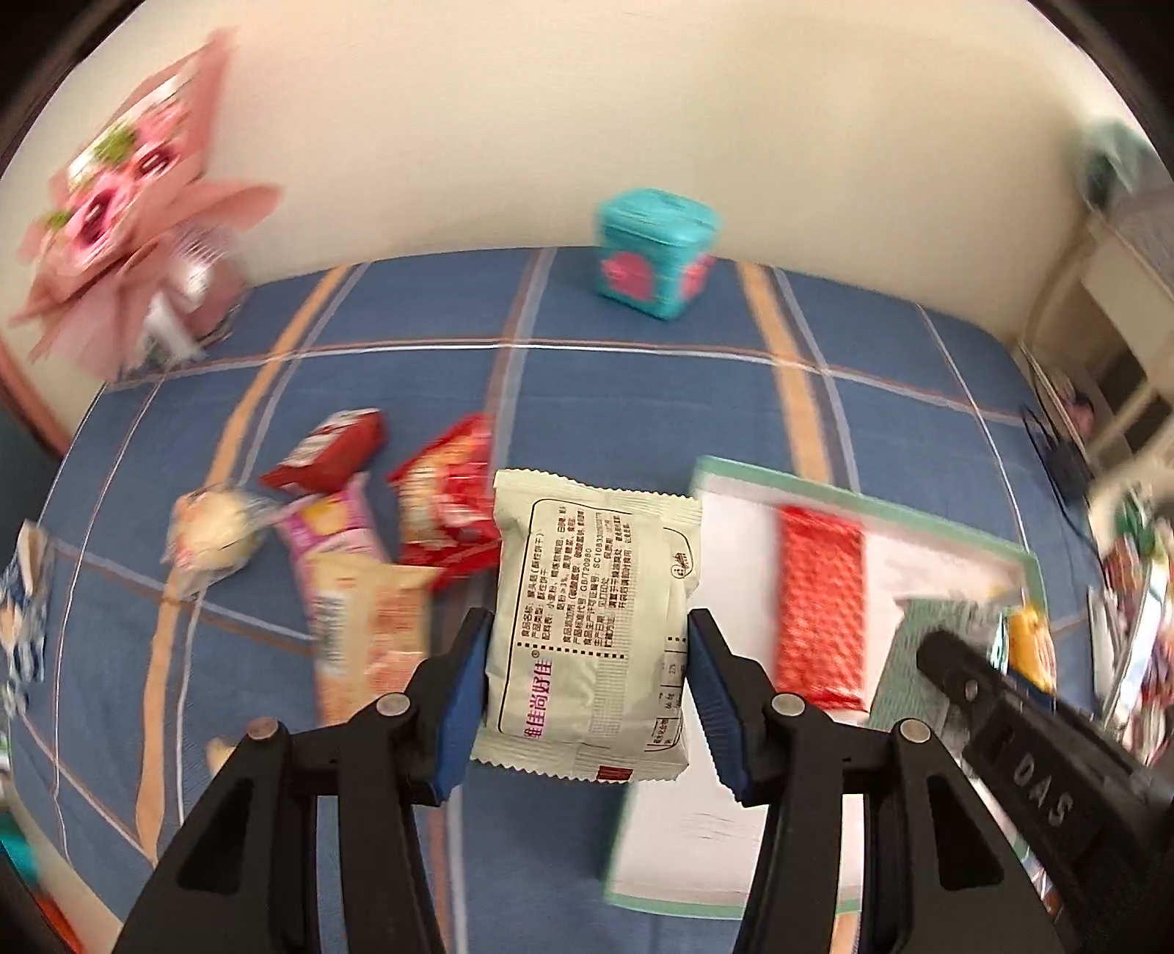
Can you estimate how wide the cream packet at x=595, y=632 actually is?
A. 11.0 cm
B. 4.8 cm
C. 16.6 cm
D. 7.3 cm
B.
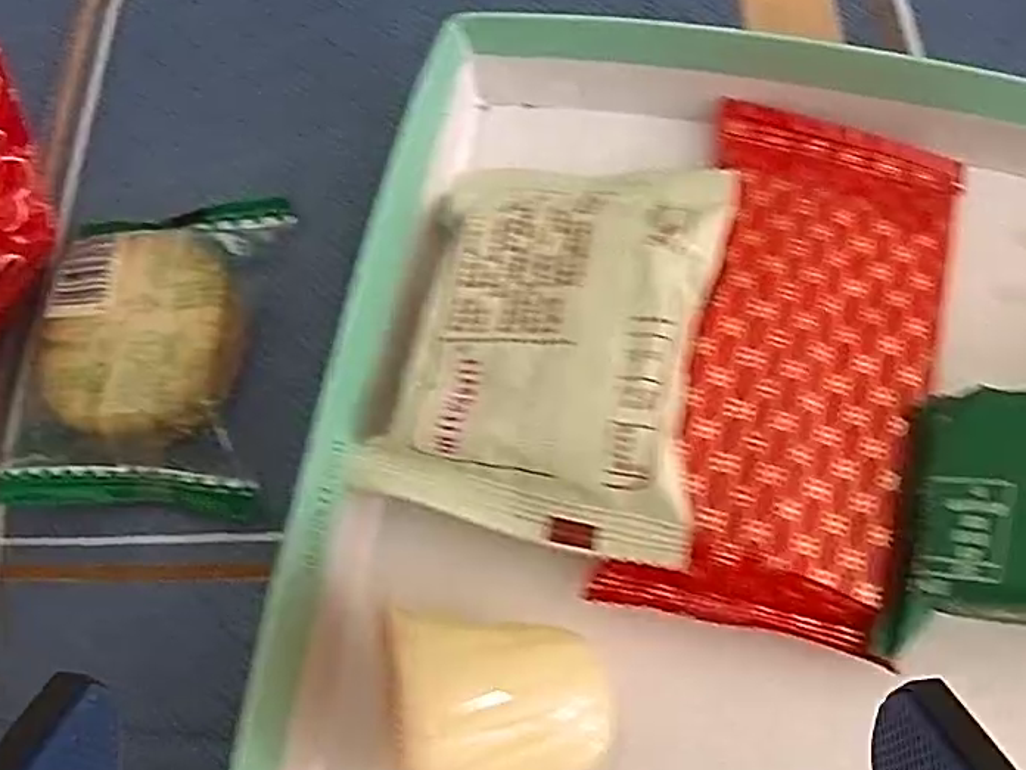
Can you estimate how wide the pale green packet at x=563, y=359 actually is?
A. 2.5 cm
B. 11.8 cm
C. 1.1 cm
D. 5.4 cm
D.
